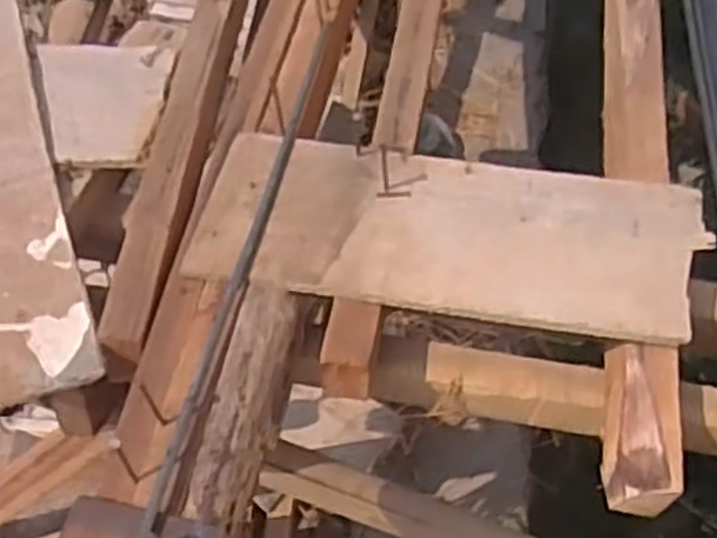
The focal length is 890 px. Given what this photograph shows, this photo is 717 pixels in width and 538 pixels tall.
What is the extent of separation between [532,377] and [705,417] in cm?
13.2

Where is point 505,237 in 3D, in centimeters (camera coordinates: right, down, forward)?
(11.0, -2.1, 67.4)

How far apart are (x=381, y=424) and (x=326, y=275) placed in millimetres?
904

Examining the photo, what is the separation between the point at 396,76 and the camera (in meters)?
0.792

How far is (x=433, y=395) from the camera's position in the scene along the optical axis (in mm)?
685

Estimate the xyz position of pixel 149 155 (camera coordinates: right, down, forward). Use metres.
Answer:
(-0.174, -0.092, 0.753)

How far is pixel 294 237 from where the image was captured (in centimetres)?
68.1

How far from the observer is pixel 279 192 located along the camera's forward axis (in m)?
0.711

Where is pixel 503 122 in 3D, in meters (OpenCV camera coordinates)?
(0.358, -0.353, 2.254)

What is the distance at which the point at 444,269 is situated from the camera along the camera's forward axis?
654mm

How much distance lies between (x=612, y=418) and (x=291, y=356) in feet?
0.773

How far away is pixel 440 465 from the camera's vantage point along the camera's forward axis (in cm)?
166.9

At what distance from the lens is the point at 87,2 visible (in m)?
0.904

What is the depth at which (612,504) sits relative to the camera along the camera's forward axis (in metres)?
0.608

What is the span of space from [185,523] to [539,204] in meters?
0.357

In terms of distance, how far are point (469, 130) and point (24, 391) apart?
176.5cm

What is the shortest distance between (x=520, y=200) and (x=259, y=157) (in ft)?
0.690

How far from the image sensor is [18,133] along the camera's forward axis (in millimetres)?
769
